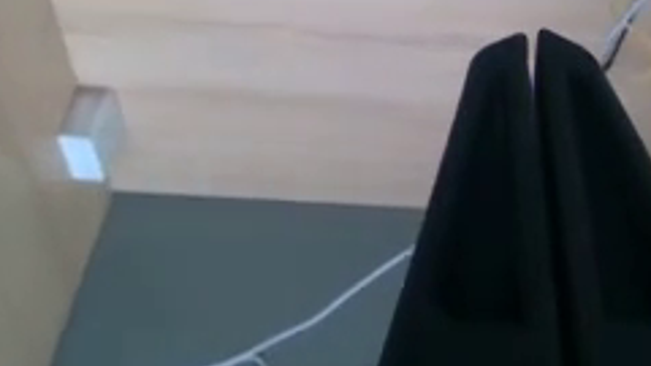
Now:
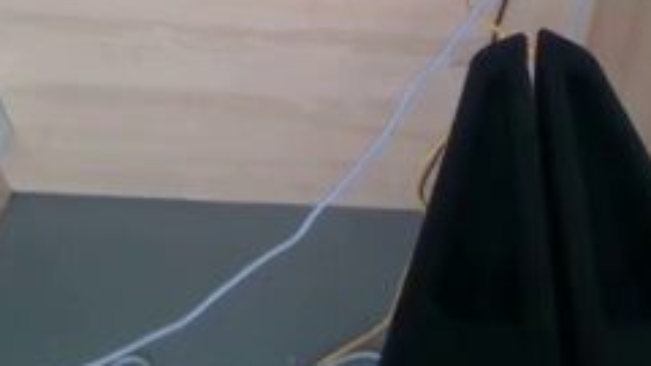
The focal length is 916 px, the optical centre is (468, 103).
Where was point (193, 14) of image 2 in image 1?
[323, 18]
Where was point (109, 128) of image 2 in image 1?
[222, 129]
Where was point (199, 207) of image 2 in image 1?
[302, 208]
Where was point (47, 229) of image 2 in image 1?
[154, 228]
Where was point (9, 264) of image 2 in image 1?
[119, 263]
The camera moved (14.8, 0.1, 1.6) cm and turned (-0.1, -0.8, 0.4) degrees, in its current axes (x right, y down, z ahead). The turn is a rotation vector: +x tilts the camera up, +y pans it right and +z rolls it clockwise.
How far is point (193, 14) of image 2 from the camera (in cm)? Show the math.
In image 1: (323, 18)
Lens distortion: small
Without the rotation = (323, 18) rotated by (0.1, 0.8, -0.4) degrees = (335, 18)
Disparity in x = 335 - 193 = 142 px
Pixels from centre = 335 - 468 = -133 px
Depth = (focal length * move right - pixels from centre * move ahead) / disparity = (916 * 14.8 - (-133) * 1.6) / 142 = (13556.8 - (-212.8)) / 142 = 13769.6 / 142 = 97.0 cm
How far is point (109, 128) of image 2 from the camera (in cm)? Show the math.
In image 1: (222, 129)
Lens distortion: small
Without the rotation = (222, 129) rotated by (0.1, 0.8, -0.4) degrees = (236, 129)
Disparity in x = 236 - 109 = 127 px
Pixels from centre = 236 - 468 = -232 px
Depth = (focal length * move right - pixels from centre * move ahead) / disparity = (916 * 14.8 - (-232) * 1.6) / 127 = (13556.8 - (-371.2)) / 127 = 13928 / 127 = 109.7 cm
